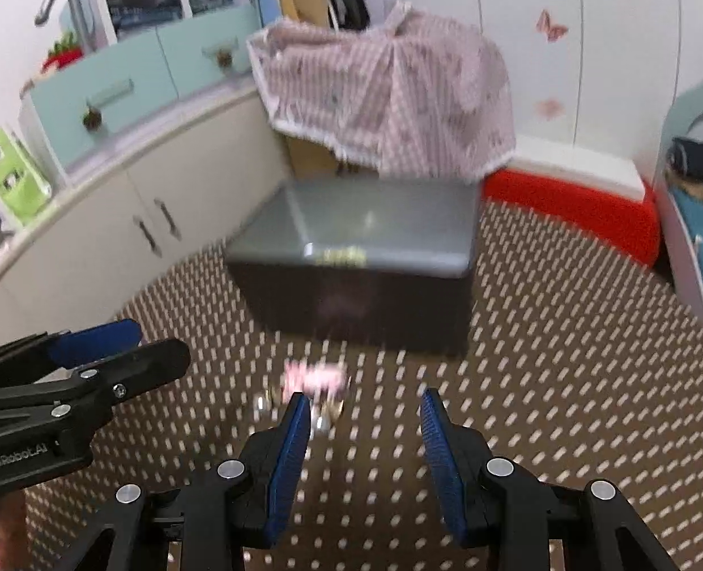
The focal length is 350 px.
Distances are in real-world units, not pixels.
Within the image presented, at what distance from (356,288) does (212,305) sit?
153 millimetres

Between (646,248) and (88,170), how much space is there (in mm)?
1703

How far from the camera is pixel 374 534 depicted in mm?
129

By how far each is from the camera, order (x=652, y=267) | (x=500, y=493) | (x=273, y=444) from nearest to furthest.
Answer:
(x=500, y=493), (x=273, y=444), (x=652, y=267)

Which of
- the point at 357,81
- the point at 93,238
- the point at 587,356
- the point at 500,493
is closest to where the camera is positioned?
the point at 500,493

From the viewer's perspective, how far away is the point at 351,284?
0.176 metres

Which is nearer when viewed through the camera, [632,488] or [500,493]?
[500,493]

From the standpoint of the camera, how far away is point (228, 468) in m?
0.072

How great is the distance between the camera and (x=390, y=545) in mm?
124

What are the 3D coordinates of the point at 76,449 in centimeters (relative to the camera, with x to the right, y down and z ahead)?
(-8.3, 4.6, 7.2)

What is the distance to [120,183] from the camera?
0.652m

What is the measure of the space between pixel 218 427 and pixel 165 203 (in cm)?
75.2

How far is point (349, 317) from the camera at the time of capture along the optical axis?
0.642 feet

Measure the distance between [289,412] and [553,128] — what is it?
1528mm

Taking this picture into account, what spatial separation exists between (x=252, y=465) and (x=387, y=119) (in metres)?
0.783

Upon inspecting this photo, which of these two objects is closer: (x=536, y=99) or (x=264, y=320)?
(x=264, y=320)

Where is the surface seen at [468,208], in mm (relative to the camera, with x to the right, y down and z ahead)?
(78, -53, 223)

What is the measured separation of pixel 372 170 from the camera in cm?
93.2

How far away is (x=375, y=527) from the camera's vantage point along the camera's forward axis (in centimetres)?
13.2

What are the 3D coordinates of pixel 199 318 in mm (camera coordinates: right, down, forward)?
(-123, 24, 265)

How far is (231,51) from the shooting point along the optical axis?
2.818ft

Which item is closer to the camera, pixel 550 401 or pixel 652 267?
pixel 550 401

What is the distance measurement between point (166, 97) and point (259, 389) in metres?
0.922
